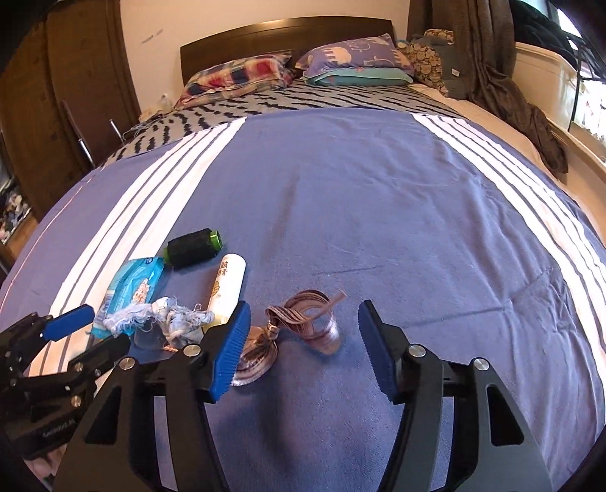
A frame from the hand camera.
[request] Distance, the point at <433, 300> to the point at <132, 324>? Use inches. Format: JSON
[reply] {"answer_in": 8.5}
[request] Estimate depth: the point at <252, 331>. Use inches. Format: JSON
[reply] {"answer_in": 5.6}
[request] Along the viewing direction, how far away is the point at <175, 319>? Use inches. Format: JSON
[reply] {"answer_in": 5.2}
